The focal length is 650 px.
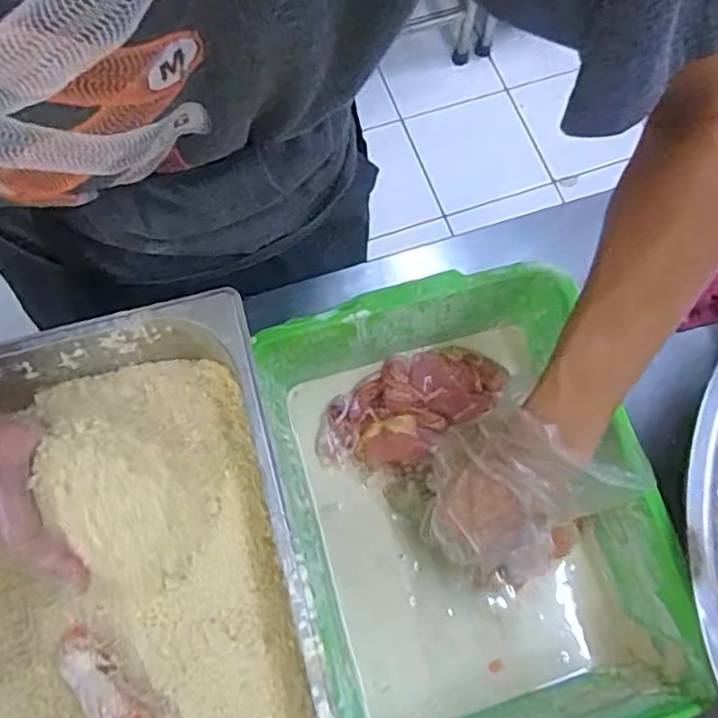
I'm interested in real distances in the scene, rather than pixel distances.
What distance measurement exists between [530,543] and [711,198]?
0.268 m

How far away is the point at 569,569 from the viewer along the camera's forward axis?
0.576 metres

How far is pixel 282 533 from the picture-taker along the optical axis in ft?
1.496

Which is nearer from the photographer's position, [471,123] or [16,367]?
[16,367]

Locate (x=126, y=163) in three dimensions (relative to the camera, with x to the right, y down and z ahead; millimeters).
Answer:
(-121, -103, 340)

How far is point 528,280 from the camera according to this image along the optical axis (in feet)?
1.761

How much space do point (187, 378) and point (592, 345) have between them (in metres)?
0.328

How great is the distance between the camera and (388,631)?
0.556 m

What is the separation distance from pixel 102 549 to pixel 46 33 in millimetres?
395

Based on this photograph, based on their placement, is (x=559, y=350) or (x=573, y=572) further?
(x=573, y=572)

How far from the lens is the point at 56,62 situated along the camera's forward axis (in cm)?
24.6

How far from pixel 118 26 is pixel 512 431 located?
0.330 metres

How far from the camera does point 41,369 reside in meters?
0.505

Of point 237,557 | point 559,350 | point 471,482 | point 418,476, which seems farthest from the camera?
point 418,476

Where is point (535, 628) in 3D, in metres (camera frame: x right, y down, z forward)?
(0.152, 0.230, 0.567)

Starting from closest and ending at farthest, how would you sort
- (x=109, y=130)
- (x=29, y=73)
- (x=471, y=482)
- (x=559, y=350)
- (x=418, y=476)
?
(x=29, y=73)
(x=109, y=130)
(x=559, y=350)
(x=471, y=482)
(x=418, y=476)

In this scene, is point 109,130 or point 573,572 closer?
point 109,130

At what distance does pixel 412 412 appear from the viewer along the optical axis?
593 millimetres

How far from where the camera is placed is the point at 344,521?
583 millimetres

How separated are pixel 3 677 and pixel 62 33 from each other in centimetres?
47.2

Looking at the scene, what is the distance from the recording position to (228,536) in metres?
0.527

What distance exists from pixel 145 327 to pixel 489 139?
16.12 inches

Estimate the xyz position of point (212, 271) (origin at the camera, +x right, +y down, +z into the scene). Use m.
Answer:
(-0.131, -0.079, 0.584)
